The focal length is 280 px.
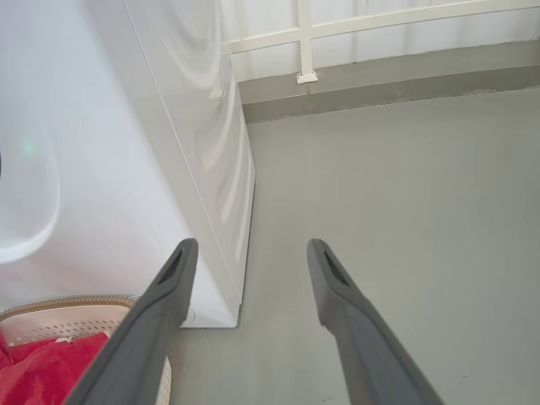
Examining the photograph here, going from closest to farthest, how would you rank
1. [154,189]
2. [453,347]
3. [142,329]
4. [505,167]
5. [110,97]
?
[142,329], [110,97], [154,189], [453,347], [505,167]

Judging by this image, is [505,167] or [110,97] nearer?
[110,97]

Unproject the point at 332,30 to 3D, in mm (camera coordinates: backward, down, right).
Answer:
(-1007, -582, 207)

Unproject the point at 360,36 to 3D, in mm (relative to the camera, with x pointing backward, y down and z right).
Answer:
(-1101, -610, 329)

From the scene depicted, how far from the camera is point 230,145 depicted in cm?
49.5

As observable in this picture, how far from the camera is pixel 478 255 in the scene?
1.676 feet

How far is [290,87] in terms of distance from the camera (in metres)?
1.054

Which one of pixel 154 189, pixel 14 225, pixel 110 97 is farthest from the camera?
pixel 14 225

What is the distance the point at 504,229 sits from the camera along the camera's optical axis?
543 mm

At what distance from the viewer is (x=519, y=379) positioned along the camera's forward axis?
35.7 cm

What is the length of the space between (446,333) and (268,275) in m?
0.294

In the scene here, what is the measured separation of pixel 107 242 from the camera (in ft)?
0.956

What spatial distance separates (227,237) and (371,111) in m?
0.778

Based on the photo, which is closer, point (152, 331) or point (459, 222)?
point (152, 331)

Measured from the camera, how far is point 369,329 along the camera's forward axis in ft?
0.234

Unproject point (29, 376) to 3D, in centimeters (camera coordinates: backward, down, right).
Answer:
(-29.4, 21.5, -29.9)

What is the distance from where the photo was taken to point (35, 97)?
194 millimetres

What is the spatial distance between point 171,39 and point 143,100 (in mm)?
100

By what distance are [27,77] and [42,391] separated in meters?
0.352

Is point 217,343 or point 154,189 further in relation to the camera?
point 217,343

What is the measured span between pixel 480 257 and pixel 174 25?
22.93 inches

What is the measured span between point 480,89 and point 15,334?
1.332 metres

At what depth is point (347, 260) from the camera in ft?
1.766
